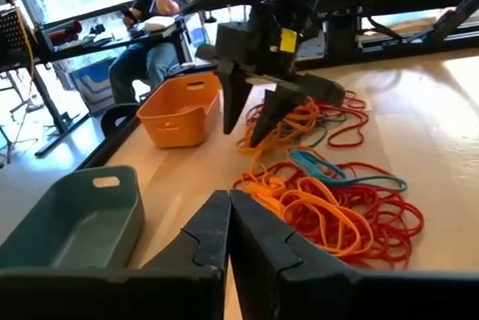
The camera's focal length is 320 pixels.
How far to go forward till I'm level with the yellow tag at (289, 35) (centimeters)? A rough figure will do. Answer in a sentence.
Along where the gripper points, the separation between its tips and the yellow tag at (289, 35) is 25 centimeters.
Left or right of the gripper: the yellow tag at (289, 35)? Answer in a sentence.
Relative to my fingers, the yellow tag at (289, 35) is on my right.
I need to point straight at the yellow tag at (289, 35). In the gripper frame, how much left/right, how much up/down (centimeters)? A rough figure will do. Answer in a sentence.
The alignment correction needed for the yellow tag at (289, 35) in the end effector's frame is 8 centimeters to the right and 5 centimeters up.
